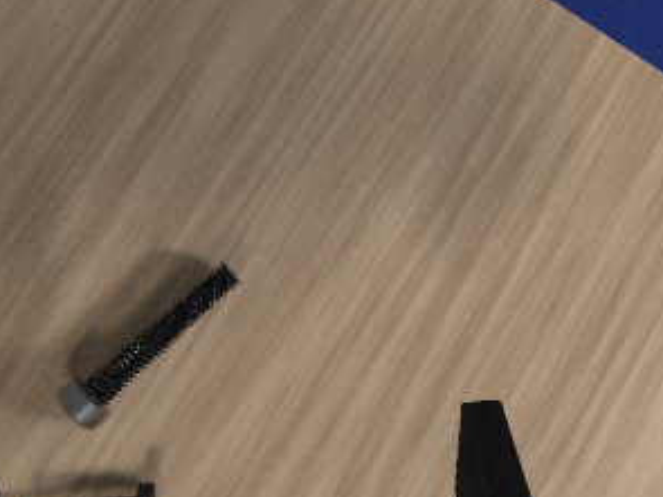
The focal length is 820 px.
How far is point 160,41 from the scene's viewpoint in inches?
8.17

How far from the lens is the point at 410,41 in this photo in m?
0.214

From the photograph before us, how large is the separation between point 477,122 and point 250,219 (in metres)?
0.064

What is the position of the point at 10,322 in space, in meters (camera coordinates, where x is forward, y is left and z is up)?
(0.197, 0.076, -0.018)

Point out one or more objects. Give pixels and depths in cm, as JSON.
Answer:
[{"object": "bolt", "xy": [140, 351], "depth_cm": 19.1}]

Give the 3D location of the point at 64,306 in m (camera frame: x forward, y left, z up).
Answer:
(0.199, 0.064, -0.014)

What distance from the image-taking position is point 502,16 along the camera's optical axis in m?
0.218

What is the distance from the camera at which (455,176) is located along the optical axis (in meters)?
0.212

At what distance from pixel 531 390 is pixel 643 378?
1.20 inches

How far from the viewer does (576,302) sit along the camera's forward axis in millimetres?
212

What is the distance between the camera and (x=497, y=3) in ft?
0.715

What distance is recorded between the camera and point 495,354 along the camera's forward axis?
0.209 meters

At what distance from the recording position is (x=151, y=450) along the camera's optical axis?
198 millimetres
